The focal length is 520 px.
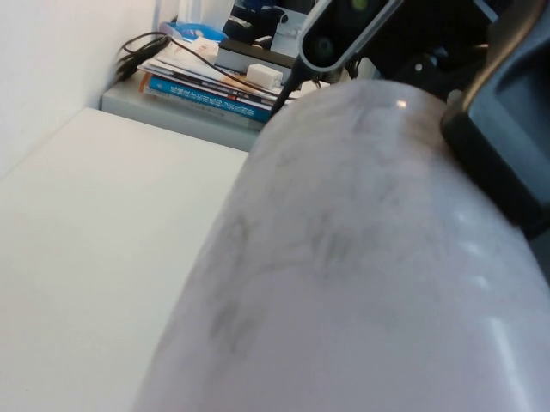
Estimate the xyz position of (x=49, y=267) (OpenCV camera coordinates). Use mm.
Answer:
(-238, 58, 559)

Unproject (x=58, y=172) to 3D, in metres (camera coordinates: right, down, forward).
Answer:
(-0.290, -0.055, 0.714)

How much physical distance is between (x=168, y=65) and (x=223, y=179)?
0.818 feet

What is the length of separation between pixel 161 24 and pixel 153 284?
0.697 meters

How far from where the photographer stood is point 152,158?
2.686 feet

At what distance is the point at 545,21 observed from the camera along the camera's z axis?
0.393 ft

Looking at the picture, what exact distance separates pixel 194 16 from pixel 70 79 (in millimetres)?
537

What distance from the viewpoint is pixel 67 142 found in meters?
0.788

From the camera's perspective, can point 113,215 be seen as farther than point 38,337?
Yes

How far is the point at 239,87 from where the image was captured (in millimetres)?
913

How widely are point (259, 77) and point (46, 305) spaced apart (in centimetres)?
55.9

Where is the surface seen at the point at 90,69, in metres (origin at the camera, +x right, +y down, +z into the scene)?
(-0.290, -0.231, 0.837)

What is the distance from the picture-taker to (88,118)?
0.872 meters

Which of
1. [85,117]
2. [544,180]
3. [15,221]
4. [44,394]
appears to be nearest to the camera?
[544,180]

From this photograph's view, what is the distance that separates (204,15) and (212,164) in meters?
0.571

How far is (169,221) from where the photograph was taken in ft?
2.254

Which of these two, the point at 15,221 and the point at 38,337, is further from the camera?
the point at 15,221

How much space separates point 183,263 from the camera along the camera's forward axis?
0.624 meters

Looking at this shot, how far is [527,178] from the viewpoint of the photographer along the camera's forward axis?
0.335ft

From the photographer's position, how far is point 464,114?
4.17 inches

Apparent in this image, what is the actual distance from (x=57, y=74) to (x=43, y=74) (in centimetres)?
3.9

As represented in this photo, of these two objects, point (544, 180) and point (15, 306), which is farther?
point (15, 306)

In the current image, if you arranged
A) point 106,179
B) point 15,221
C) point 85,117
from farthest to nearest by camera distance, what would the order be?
point 85,117 > point 106,179 > point 15,221
